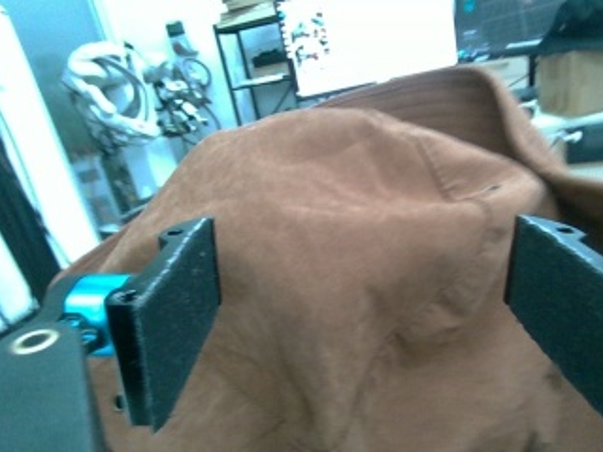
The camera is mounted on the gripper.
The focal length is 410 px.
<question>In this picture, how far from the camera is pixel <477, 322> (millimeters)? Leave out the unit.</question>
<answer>138</answer>
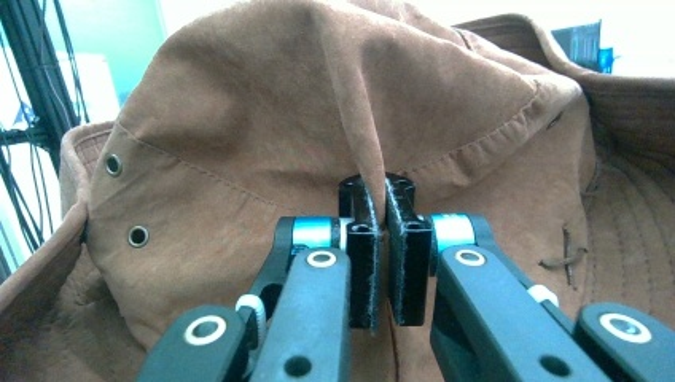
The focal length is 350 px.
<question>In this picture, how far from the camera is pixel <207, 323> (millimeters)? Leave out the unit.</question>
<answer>56</answer>
